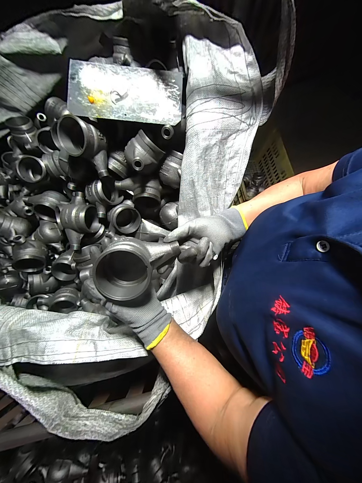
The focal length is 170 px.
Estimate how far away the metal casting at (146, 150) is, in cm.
41.0
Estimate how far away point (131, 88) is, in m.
0.358
